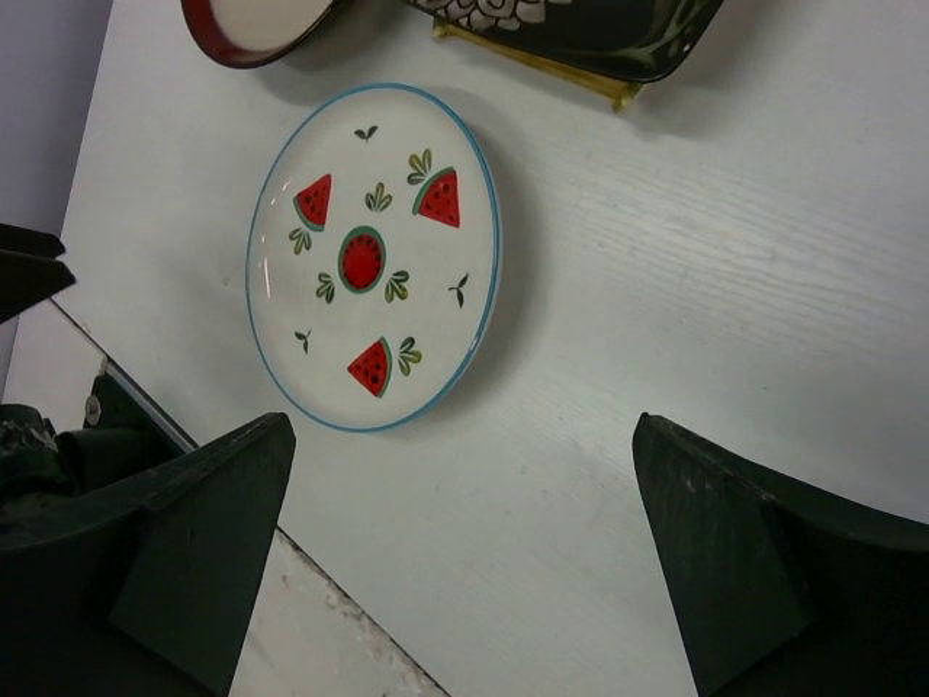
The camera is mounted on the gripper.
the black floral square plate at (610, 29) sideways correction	Right: 6.5 centimeters
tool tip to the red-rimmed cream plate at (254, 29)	36.3 centimeters
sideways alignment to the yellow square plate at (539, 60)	Right: 3.8 centimeters
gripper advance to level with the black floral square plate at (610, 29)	18.6 centimeters
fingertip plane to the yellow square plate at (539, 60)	20.7 centimeters
